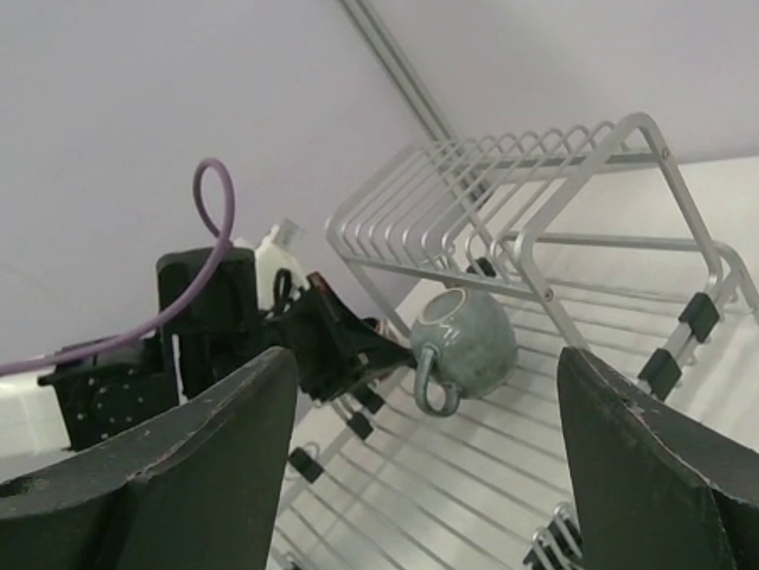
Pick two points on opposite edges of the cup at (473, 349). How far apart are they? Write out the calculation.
Actual span ≈ 9.9 cm
Edges: (414, 354), (515, 347)
Span in pixels = √((515 − 414)² + (354 − 347)²) = 101 px
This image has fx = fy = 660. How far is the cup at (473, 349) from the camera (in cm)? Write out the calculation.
Distance from the camera = focal length × actual span ÷ span in pixels = 660 × 9.9 ÷ 101 = 64.7 cm
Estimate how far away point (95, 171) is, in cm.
78.2
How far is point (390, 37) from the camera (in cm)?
100.6
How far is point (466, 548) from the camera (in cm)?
56.2
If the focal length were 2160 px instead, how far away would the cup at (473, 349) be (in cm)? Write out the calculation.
Distance from the camera = focal length × actual span ÷ span in pixels = 2160 × 9.9 ÷ 101 = 211.7 cm
